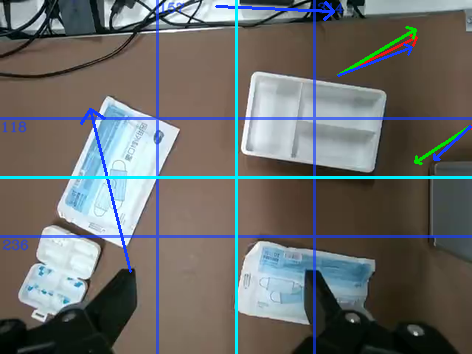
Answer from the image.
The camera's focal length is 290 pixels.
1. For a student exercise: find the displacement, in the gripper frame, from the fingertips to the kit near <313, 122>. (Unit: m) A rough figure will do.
right by 0.14, then up by 0.11, then forward by 0.39
